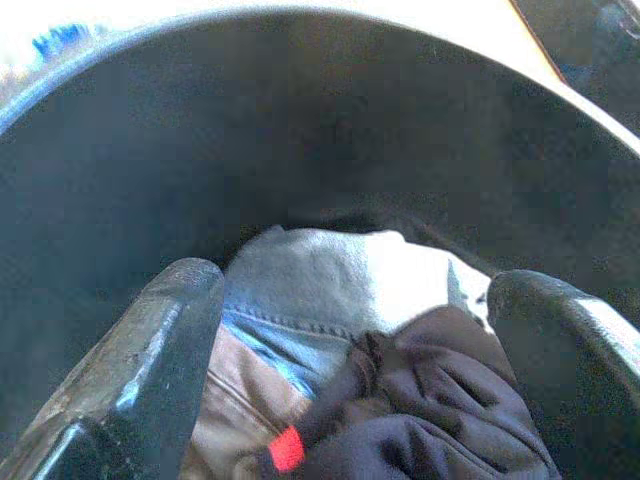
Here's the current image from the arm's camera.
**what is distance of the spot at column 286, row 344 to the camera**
11.1in

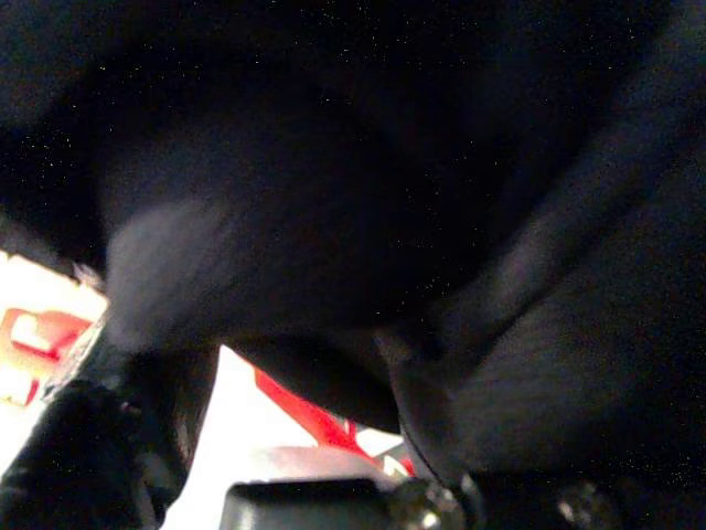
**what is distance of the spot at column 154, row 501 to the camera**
2.4in

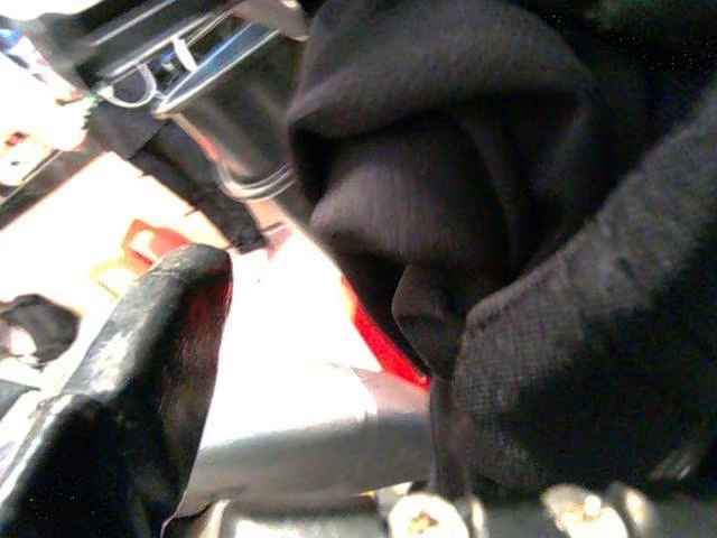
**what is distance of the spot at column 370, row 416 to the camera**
11.6in

